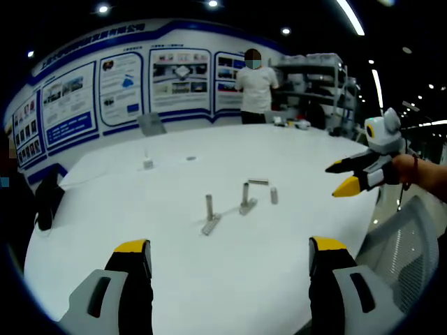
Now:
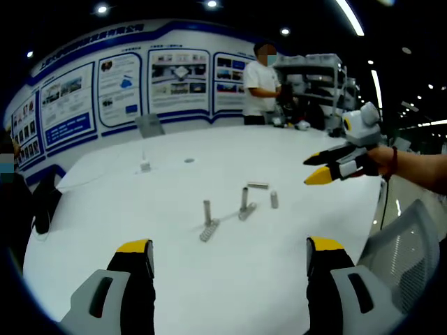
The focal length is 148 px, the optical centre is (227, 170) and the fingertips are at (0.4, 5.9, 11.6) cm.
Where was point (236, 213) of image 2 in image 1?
[237, 208]
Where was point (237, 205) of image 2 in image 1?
[238, 200]
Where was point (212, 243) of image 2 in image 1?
[214, 237]
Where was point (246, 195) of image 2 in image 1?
[247, 190]
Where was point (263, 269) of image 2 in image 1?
[263, 262]
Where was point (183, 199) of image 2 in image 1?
[185, 195]
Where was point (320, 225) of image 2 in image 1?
[319, 221]
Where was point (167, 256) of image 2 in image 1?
[168, 250]
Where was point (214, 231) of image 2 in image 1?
[216, 225]
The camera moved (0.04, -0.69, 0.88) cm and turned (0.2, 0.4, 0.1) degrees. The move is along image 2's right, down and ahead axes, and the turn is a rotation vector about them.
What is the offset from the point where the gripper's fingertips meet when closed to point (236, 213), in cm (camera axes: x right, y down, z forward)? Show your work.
Match in image 1: (237, 208)
Lens distortion: small
Corrected for the turn = (237, 208) rotated by (-0.2, -0.4, -0.1) degrees = (236, 209)
Shift in y = 209 - 213 = -4 px, too small to triangulate
Depth by eye: about 31.2 cm
Right of the camera: about 2.0 cm
Down from the camera: about 9.4 cm
Offset = (right, down, depth) - fingertips = (2.0, 9.4, 31.2) - (0.4, 5.9, 11.6) = (1.6, 3.5, 19.6) cm
Between the fingers? no
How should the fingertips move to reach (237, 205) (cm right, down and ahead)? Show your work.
Match in image 1: (238, 200)
Lens distortion: small
Corrected for the turn = (238, 200) rotated by (-0.2, -0.4, -0.1) degrees = (237, 201)
Shift in y = 201 - 205 = -4 px, too small to triangulate
Depth by eye: about 33.6 cm
Right of the camera = (x - centre x) * depth / focal length = (237 - 227) * 33.6 / 148 = 2.3 cm
Down from the camera = (y - centre y) * depth / focal length = (205 - 170) * 33.6 / 148 = 7.9 cm
Offset = (right, down, depth) - fingertips = (2.3, 7.9, 33.6) - (0.4, 5.9, 11.6) = (1.9, 2.0, 22.0) cm
Between the fingers? no
